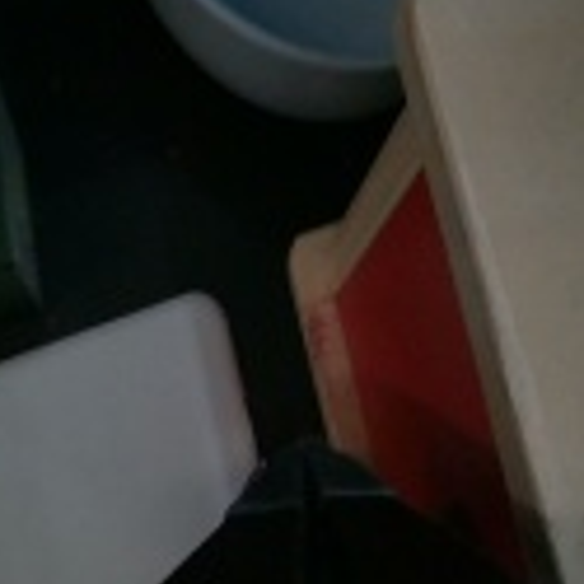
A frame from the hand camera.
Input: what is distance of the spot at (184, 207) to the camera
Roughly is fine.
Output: 21 centimetres.
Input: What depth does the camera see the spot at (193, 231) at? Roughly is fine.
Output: 21 centimetres.
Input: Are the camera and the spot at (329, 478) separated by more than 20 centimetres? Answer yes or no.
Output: No.
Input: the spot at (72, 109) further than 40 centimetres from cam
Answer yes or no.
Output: No.
